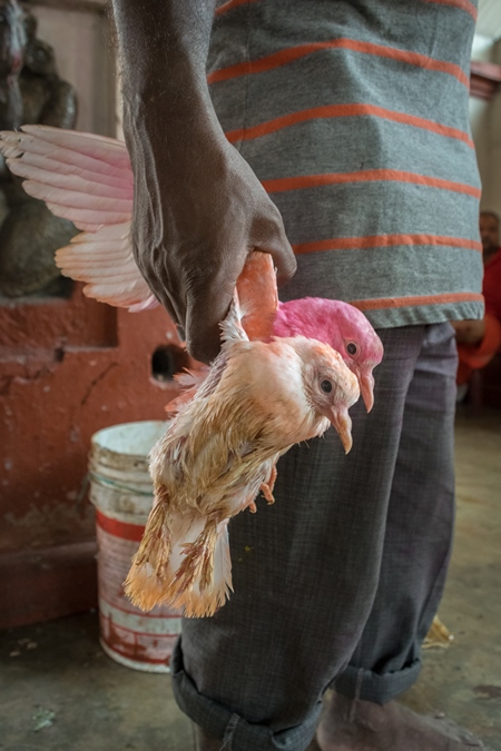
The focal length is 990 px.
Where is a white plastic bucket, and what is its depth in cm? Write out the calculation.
Location: (123, 542)
Edge pixels: (116, 426), (136, 669)
Apparent span = √((136 − 116)² + (669 − 426)²) = 244 px
Actual span ≈ 37.0 cm
Distance from the camera = focal length × actual span / apparent span = 990 × 37.0 / 244 = 150.1 cm
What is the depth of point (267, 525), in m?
0.977
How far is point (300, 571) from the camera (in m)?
0.994
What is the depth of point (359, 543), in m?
0.998
